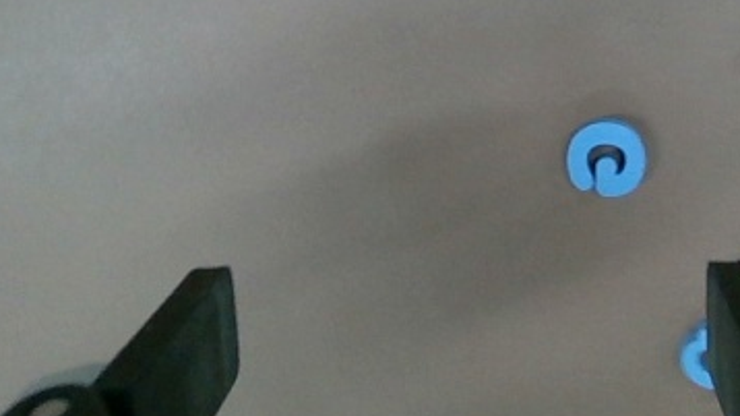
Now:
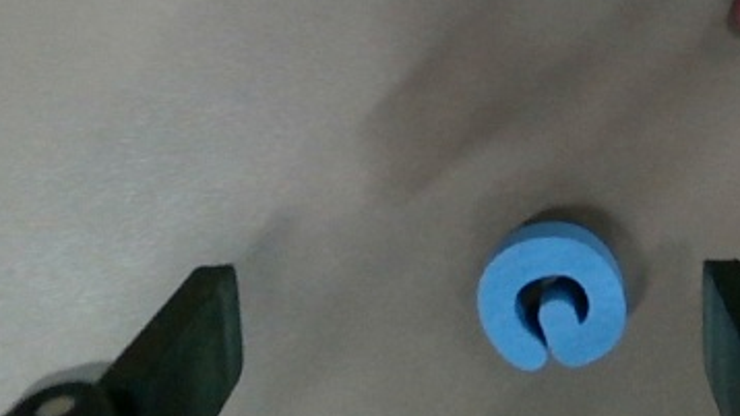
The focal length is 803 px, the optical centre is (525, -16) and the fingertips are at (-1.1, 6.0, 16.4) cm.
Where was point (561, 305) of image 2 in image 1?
[610, 161]
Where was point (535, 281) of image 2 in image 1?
[601, 145]
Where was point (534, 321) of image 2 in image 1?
[593, 166]
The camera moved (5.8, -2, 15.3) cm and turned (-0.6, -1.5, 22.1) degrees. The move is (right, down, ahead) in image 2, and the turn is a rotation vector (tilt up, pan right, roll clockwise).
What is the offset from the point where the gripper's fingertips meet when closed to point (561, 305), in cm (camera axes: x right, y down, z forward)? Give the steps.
In image 1: (610, 161)
Lens distortion: small
Without the rotation = (610, 161) rotated by (0.6, 1.5, -22.1) degrees = (690, 104)
Disparity in y = 104 - 305 = -201 px
Pixels from centre = 104 - (-16) = 120 px
Depth = (focal length * move down - pixels from centre * move ahead) / disparity = (803 * (-2) - 120 * 15.3) / (-201) = (-1606 - 1836) / (-201) = -3442 / (-201) = 17.1 cm
Right of the camera = (x - centre x) * depth / focal length = (561 - 525) * 17.1 / 803 = 0.8 cm
Down from the camera = (y - centre y) * depth / focal length = (305 - (-16)) * 17.1 / 803 = 6.8 cm
Offset = (right, down, depth) - fingertips = (0.8, 6.8, 17.1) - (-1.1, 6.0, 16.4) = (1.9, 0.8, 0.7) cm
Between the fingers? maybe
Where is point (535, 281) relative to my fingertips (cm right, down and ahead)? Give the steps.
In image 1: (601, 145)
Lens distortion: small
Without the rotation = (601, 145) rotated by (0.6, 1.5, -22.1) degrees = (675, 93)
Disparity in y = 93 - 281 = -188 px
Pixels from centre = 93 - (-16) = 109 px
Depth = (focal length * move down - pixels from centre * move ahead) / disparity = (803 * (-2) - 109 * 15.3) / (-188) = (-1606 - 1667.7) / (-188) = -3273.7 / (-188) = 17.4 cm
Right of the camera = (x - centre x) * depth / focal length = (535 - 525) * 17.4 / 803 = 0.2 cm
Down from the camera = (y - centre y) * depth / focal length = (281 - (-16)) * 17.4 / 803 = 6.4 cm
Offset = (right, down, depth) - fingertips = (0.2, 6.4, 17.4) - (-1.1, 6.0, 16.4) = (1.3, 0.4, 1.0) cm
Between the fingers? maybe
